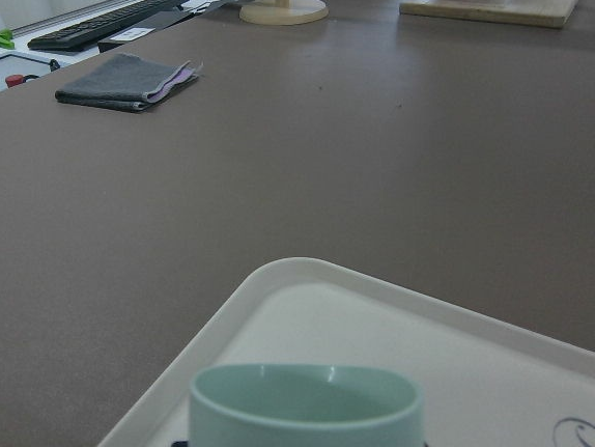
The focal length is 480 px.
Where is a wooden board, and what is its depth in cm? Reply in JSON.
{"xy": [545, 5], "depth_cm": 71.7}
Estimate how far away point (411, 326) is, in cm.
24.9
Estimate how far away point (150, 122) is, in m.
0.482
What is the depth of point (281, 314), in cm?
26.0
